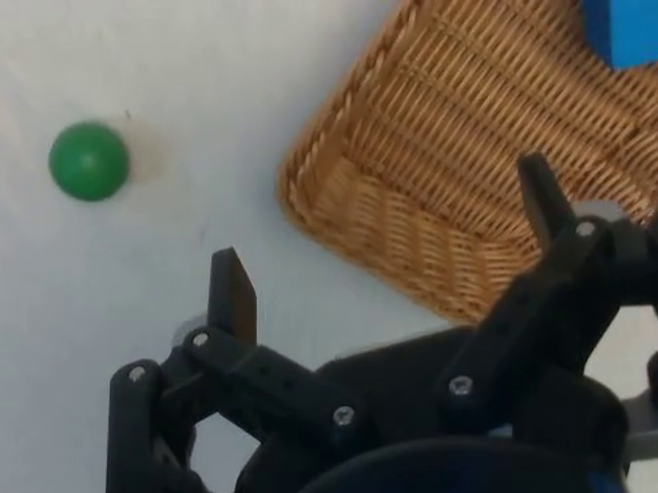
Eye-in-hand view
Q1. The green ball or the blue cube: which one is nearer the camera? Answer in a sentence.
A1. Depth-wise, of the green ball and the blue cube, the nearer is the blue cube.

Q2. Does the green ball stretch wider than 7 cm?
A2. No.

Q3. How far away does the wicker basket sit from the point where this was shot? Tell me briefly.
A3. The depth of the wicker basket is 45.2 cm.

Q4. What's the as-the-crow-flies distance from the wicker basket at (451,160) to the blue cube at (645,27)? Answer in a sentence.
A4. The estimated distance from the blue cube to the wicker basket is 12.1 cm.

